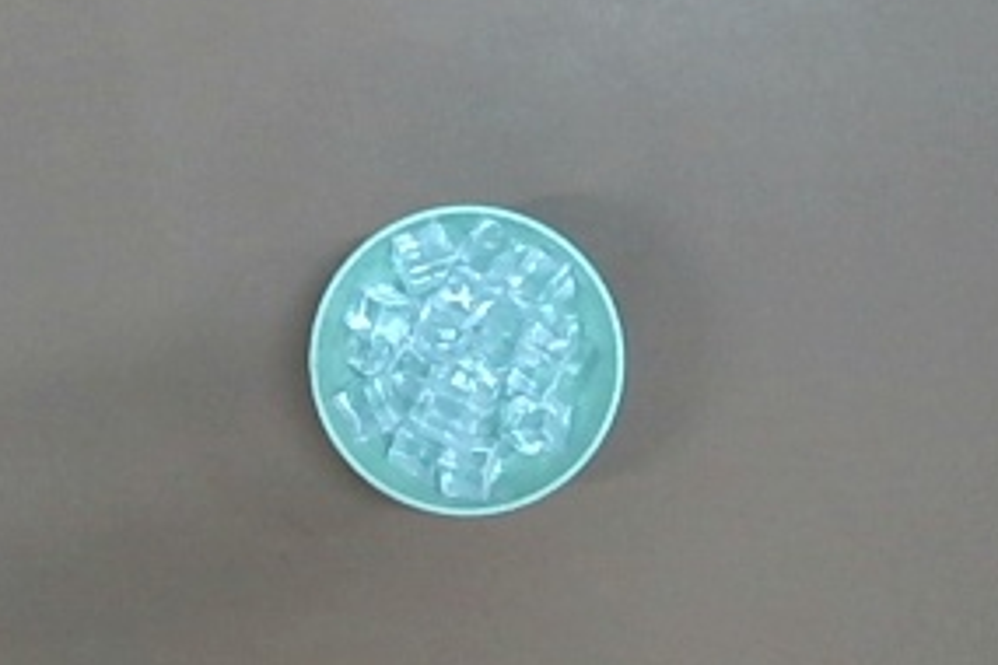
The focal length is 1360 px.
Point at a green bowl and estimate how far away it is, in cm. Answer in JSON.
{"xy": [527, 481], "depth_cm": 58.5}
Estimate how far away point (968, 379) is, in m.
0.621
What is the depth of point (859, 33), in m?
0.603
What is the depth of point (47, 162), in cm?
62.5
